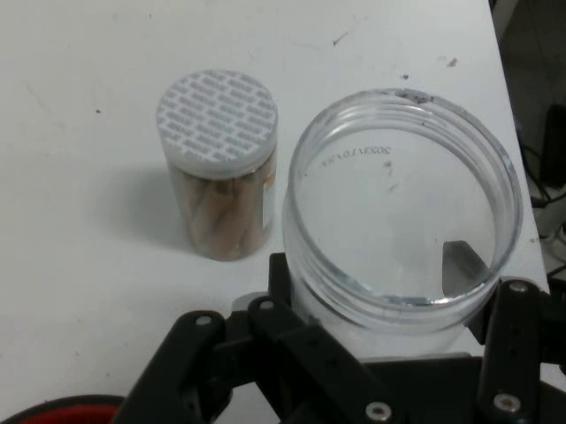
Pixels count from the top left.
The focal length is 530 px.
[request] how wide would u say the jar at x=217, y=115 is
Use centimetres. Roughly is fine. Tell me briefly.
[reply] For the jar at x=217, y=115, the width is 6 cm.
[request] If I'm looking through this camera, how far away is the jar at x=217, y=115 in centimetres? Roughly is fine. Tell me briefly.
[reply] The distance between the lens and the jar at x=217, y=115 is 28 cm.
